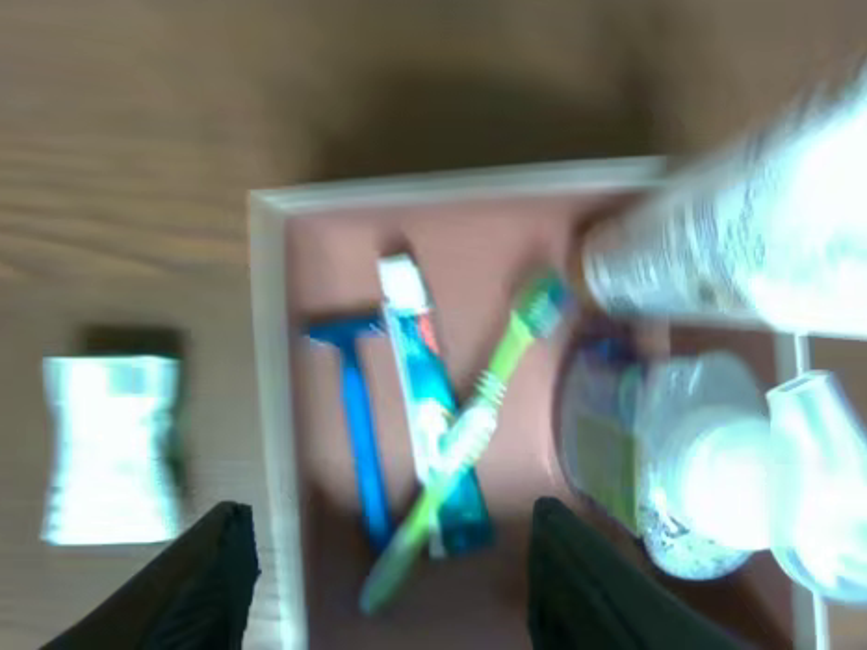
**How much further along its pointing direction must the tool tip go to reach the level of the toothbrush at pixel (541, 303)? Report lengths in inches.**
Around 8.0 inches to go.

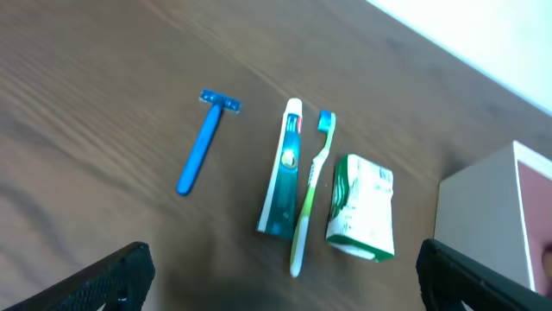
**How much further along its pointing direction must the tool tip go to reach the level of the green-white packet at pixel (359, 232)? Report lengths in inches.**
Around 4.2 inches to go.

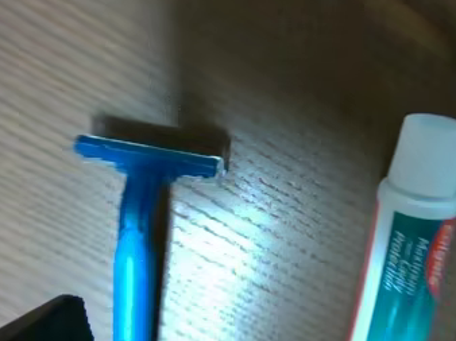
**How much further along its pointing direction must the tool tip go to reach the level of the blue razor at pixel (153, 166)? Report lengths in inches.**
Around 1.6 inches to go.

